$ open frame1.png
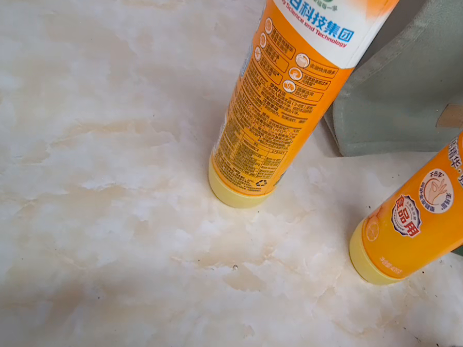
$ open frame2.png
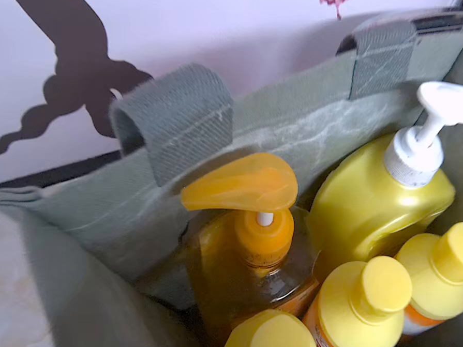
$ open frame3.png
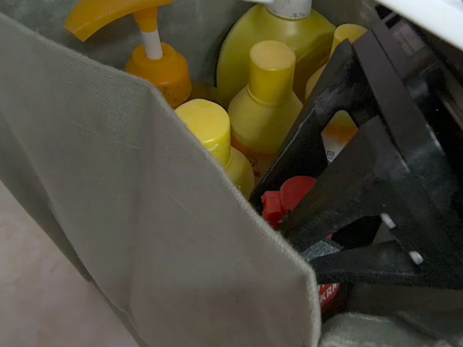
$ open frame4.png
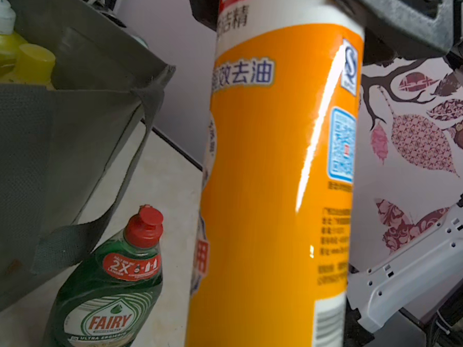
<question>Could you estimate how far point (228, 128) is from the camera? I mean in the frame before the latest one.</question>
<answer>Somewhere near 17.2 cm.</answer>
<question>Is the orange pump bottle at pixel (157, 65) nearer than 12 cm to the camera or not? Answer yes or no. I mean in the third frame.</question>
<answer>No.</answer>
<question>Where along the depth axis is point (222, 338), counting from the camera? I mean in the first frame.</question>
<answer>Approximately 21.9 cm.</answer>
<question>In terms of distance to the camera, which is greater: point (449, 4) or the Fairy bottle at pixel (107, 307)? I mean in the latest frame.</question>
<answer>The Fairy bottle at pixel (107, 307) sits farther back.</answer>
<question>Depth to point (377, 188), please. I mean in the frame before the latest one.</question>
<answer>Roughly 8.5 cm.</answer>
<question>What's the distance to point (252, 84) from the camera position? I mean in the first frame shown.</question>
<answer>Roughly 18.4 cm from the viewpoint.</answer>
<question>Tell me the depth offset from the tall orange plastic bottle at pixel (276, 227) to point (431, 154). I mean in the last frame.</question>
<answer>Point (431, 154) is farther by 55.2 cm.</answer>
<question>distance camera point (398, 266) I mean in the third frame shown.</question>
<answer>10.1 cm from the camera.</answer>
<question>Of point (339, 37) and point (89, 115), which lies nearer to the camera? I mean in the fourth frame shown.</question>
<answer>Point (339, 37), it seems.</answer>
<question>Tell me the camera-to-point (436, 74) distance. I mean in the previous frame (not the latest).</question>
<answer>Maybe 9.0 cm.</answer>
